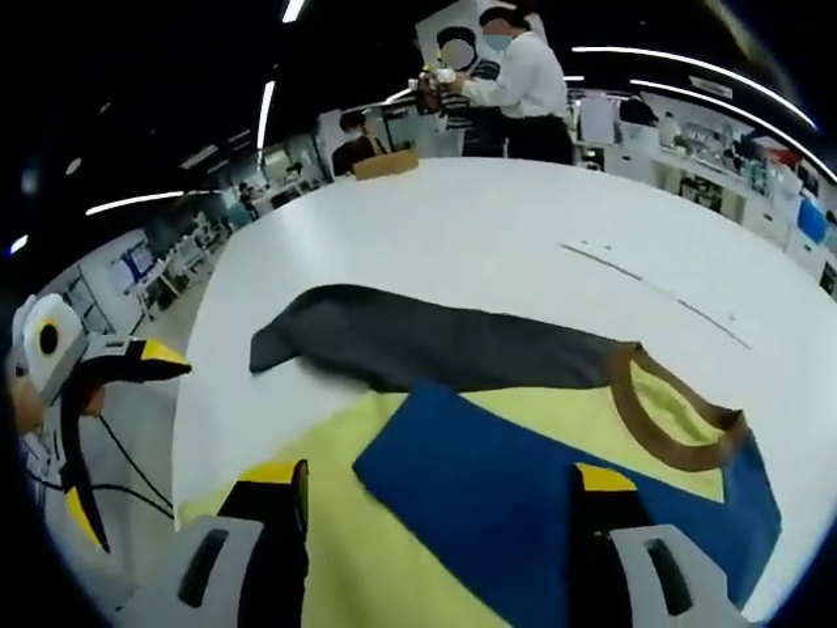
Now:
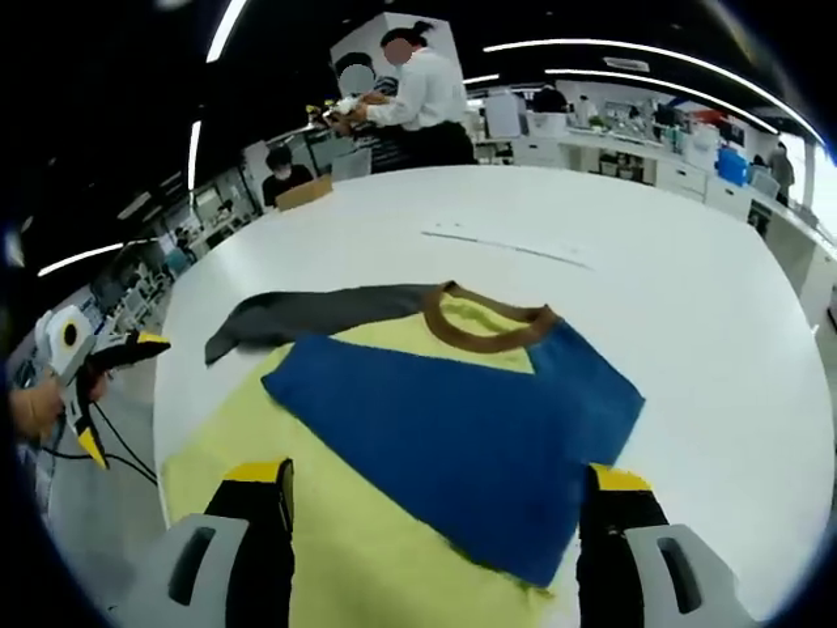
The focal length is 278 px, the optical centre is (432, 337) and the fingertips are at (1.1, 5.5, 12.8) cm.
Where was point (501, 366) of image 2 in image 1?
[699, 493]
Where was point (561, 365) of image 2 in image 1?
[743, 492]
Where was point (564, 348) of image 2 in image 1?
[746, 470]
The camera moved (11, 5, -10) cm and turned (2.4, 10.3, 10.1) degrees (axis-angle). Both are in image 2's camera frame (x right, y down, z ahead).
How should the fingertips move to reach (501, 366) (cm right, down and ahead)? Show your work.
Same point in image 1: (699, 493)
Lens distortion: too large to triangulate
Depth by eye: about 21.5 cm
Right of the camera = (x - centre x) * depth / focal length = (501 - 432) * 21.5 / 278 = 5.3 cm
Down from the camera = (y - centre y) * depth / focal length = (366 - 337) * 21.5 / 278 = 2.2 cm
From the fingertips = (right, down, depth) - fingertips = (5.3, 2.2, 21.5) - (1.1, 5.5, 12.8) = (4.2, -3.3, 8.7) cm
Between the fingers? no
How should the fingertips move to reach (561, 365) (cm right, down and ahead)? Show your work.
Same point in image 1: (743, 492)
Lens distortion: too large to triangulate
Depth by eye: about 20.2 cm
Right of the camera: about 10.2 cm
Down from the camera: about 2.2 cm
From the fingertips = (right, down, depth) - fingertips = (10.2, 2.2, 20.2) - (1.1, 5.5, 12.8) = (9.1, -3.3, 7.4) cm
Between the fingers? no
